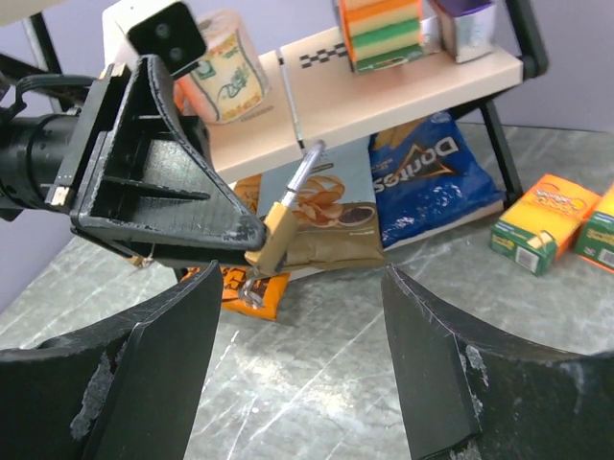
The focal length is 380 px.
Find the distance between the surface at (285,401) and the camera. (Unit: millimetres)
=> 461
From the camera's viewpoint, is the padlock at (280,230) closer in than the surface at (462,264)? (Y/N)
=> Y
Please give distance of the padlock at (280,230) from the surface at (162,408). (Unit: millimetres)
=> 106
What distance is the surface at (139,420) from the camera at in millimetres?
=> 80
How far off is the surface at (361,80) from whoever took this picture in millimetres?
=> 429
Depth check: is the surface at (160,110) in front of the surface at (162,408) from the camera's point of view? (Y/N)
=> N
Give the depth of the surface at (332,182) relative to the camera. (Unit: millimetres)
=> 576
Estimate the distance that separates the surface at (462,264) and the surface at (160,110). (Unit: millimetres)
=> 434
